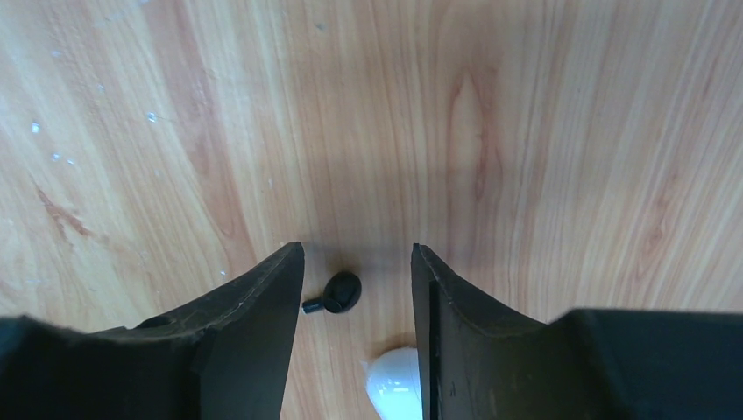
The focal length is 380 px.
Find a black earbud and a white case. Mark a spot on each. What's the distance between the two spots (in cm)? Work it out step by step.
Black earbud: pixel (336, 294), depth ≈ 16.0 cm
White case: pixel (394, 395), depth ≈ 17.3 cm
Difference in the image plane ≈ 5.6 cm
Depth difference = 17.3 − 16.0 = 1.3 cm
Total distance = √(difference in the image plane² + depth difference²) = √(5.6² + 1.3²) = 5.7 cm
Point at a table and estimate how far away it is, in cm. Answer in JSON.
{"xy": [543, 131], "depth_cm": 13.3}
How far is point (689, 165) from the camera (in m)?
0.14
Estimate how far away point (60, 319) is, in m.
0.17
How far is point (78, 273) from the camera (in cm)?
16.0
